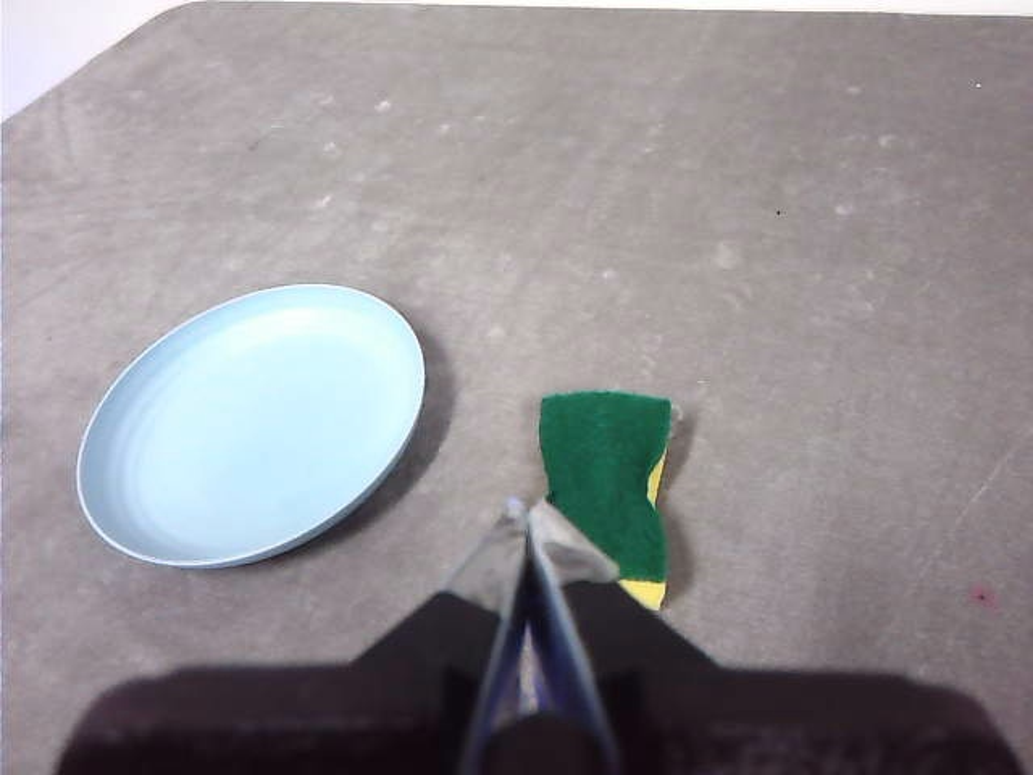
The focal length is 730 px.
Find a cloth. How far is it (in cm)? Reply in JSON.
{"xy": [606, 469], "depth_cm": 34.3}
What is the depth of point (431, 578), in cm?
36.1
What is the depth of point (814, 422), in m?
0.382
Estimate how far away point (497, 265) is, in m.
0.505
